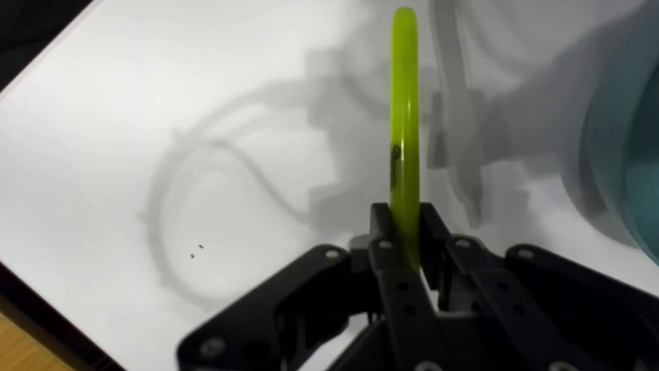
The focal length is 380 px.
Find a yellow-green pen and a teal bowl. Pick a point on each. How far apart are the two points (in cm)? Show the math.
Yellow-green pen: at (403, 115), depth ≈ 15.4 cm
Teal bowl: at (621, 133), depth ≈ 16.0 cm
Gap across the image ≈ 9.4 cm
Depth gap = 16.0 - 15.4 = 0.6 cm
Distance = √(gap across the image² + depth gap²) = √(9.4² + 0.6²) = 9.4 cm
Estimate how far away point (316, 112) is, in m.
0.219
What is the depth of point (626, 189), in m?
0.165
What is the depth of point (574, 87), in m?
0.213
